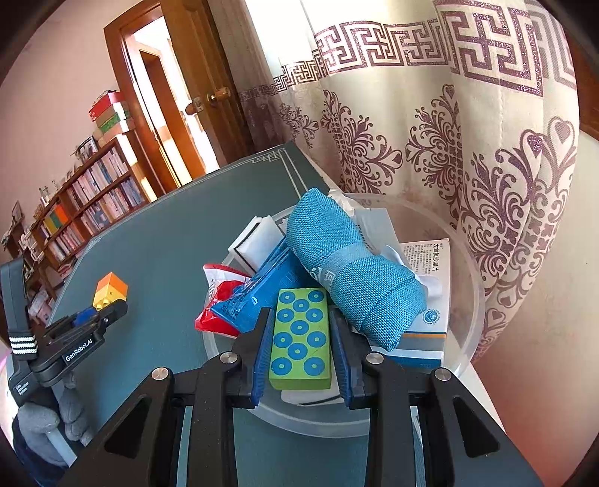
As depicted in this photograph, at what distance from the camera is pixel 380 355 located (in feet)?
0.255

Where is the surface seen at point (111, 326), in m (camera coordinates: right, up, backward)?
(-0.278, -0.106, -0.244)

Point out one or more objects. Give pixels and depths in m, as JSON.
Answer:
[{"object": "blue packet", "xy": [262, 292], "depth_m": 0.149}, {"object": "carton", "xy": [430, 258], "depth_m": 0.158}, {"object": "bowl", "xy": [468, 299], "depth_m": 0.127}, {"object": "dotted block", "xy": [301, 337], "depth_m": 0.110}, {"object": "red packet", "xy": [219, 296], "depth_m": 0.158}, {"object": "cloth", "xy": [352, 269], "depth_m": 0.112}]

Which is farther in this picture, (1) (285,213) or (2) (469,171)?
(1) (285,213)

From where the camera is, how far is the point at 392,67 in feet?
0.489

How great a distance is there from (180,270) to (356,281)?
26.5 cm

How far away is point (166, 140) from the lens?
134.0cm

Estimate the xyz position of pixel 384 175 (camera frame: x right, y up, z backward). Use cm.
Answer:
(8.7, 8.0, -21.6)

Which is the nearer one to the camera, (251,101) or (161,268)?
(161,268)

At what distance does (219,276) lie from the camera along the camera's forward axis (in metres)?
0.178

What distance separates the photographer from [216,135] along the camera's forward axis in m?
0.697

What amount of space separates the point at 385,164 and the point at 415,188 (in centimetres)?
5.8

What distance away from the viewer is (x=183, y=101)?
214.8cm

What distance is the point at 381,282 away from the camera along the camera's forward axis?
10.4 centimetres

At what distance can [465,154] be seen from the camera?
0.114 metres

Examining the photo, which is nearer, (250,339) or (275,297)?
(250,339)

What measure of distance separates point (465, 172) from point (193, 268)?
31.2 centimetres

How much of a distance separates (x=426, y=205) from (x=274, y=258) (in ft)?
0.662
